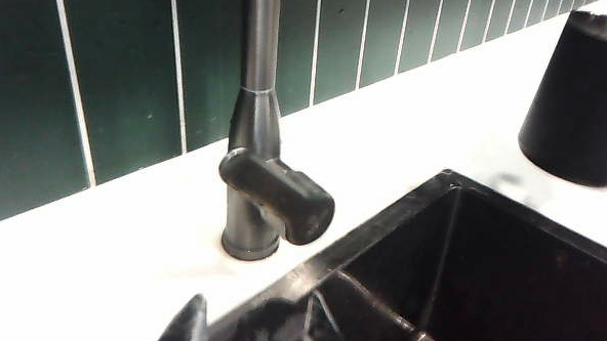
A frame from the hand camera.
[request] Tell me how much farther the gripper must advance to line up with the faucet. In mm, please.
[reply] 156 millimetres
